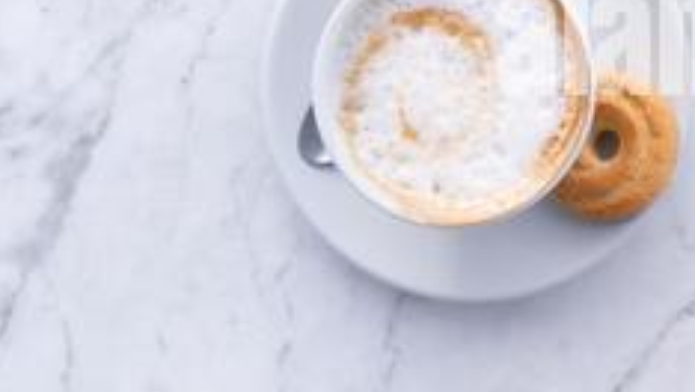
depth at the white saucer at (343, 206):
88.2cm.
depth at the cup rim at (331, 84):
82.1cm.
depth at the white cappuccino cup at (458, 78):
82.3cm.
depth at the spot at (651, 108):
87.6cm.
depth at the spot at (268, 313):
91.3cm.
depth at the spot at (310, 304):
91.3cm.
